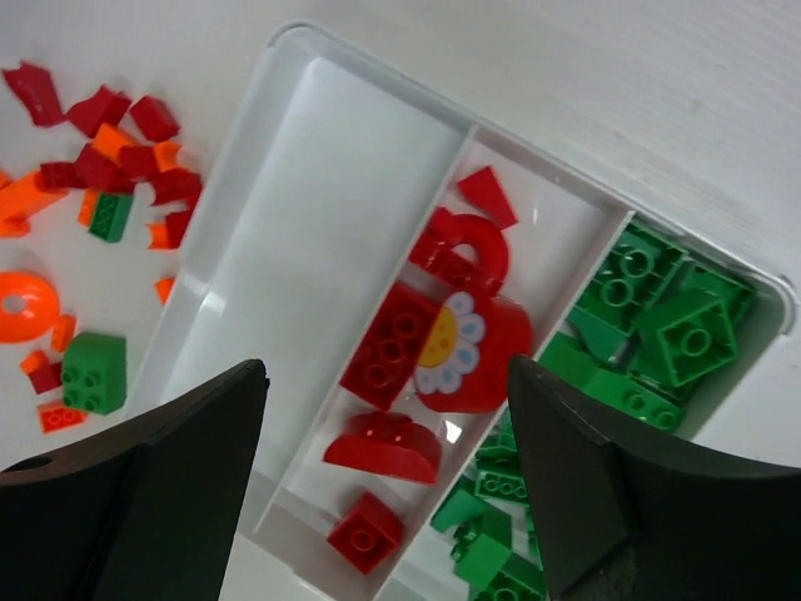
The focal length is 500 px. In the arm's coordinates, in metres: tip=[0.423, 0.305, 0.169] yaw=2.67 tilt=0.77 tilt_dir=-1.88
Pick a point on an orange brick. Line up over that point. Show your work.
Orange brick: pixel (63, 337)
Where the gripper would land: (427, 317)
Error right in the picture ≈ -0.242 m
Error up in the picture ≈ -0.018 m
Picture right, in the arm's axes = (cos(yaw), sin(yaw)) = (cos(2.67), sin(2.67)) = (-0.891, 0.454)
Picture up, in the arm's axes = (-sin(yaw), cos(yaw)) = (-0.454, -0.891)
Move = error right × picture right + error up × picture up = -0.242 × (-0.891, 0.454) + (-0.018) × (-0.454, -0.891) = (0.224, -0.094) m
Goal = tip + move = (0.423, 0.305) + (0.224, -0.094) = (0.647, 0.211) m
Length of the move = √(0.224² + (-0.094)²) = 0.243 m
Lined up before moving (within 0.02 m)? 0.243 ≥ 0.02, so no
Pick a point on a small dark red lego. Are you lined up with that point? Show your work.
Small dark red lego: pixel (368, 532)
Where the gripper would land: (427, 317)
Error right in the picture ≈ -0.037 m
Error up in the picture ≈ -0.129 m
Picture right, in the arm's axes = (cos(yaw), sin(yaw)) = (cos(2.67), sin(2.67)) = (-0.891, 0.454)
Picture up, in the arm's axes = (-sin(yaw), cos(yaw)) = (-0.454, -0.891)
Move = error right × picture right + error up × picture up = -0.037 × (-0.891, 0.454) + (-0.129) × (-0.454, -0.891) = (0.092, 0.098) m
Goal = tip + move = (0.423, 0.305) + (0.092, 0.098) = (0.515, 0.403) m
Length of the move = √(0.092² + 0.098²) = 0.134 m
Lined up (within 0.02 m)? 0.134 ≥ 0.02, so no
